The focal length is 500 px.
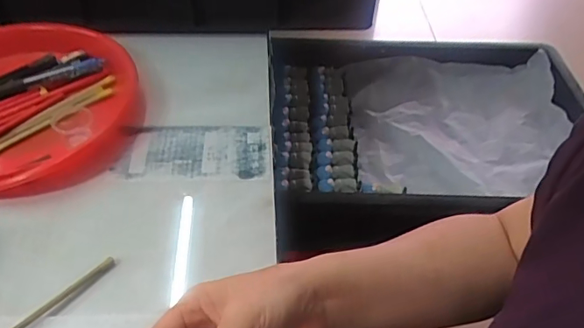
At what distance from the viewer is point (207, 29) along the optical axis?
0.65m

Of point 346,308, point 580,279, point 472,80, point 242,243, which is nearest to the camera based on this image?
point 580,279

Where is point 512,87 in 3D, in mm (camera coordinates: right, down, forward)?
(403, -137, 951)

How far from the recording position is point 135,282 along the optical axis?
0.38 m

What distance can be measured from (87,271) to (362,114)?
0.60 meters

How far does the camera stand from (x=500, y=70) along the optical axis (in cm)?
99.0

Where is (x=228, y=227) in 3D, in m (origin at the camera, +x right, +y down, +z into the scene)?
(-0.055, 0.055, 0.420)

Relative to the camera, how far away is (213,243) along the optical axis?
403 mm

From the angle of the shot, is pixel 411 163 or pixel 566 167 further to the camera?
pixel 411 163

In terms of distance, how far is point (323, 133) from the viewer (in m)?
0.82

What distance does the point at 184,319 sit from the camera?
28.5 cm

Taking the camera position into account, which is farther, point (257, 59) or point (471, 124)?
point (471, 124)

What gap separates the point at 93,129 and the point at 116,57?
10.7 cm

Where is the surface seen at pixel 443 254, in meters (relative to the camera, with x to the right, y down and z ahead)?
(0.107, 0.065, 0.353)

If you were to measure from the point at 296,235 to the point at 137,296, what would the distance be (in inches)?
13.90

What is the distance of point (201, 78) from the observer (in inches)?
22.64

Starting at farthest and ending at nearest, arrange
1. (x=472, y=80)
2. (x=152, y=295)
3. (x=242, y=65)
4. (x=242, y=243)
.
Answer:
(x=472, y=80)
(x=242, y=65)
(x=242, y=243)
(x=152, y=295)

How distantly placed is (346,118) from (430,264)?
0.53m

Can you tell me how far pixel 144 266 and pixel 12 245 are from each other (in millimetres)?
114

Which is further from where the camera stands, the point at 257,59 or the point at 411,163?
the point at 411,163

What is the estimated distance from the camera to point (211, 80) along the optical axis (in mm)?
579

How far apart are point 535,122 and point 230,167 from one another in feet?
2.02

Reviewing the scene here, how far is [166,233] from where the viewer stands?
426 millimetres
